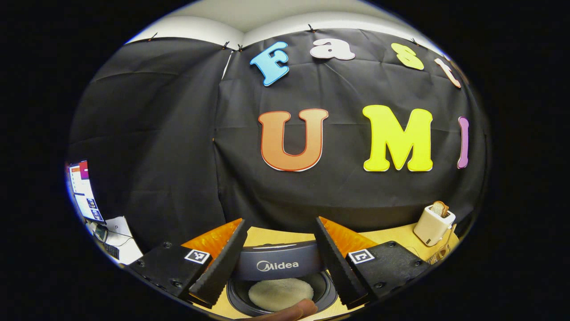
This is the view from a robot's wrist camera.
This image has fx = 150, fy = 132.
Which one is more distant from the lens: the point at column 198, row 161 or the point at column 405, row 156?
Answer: The point at column 198, row 161.
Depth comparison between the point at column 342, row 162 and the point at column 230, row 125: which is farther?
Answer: The point at column 230, row 125.
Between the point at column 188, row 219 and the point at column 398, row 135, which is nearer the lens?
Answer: The point at column 398, row 135.
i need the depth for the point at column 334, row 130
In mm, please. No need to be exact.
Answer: 500mm.
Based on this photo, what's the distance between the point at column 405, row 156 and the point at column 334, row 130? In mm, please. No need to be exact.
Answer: 310mm.
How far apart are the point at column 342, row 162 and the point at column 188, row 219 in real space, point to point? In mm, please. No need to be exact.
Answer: 774mm.
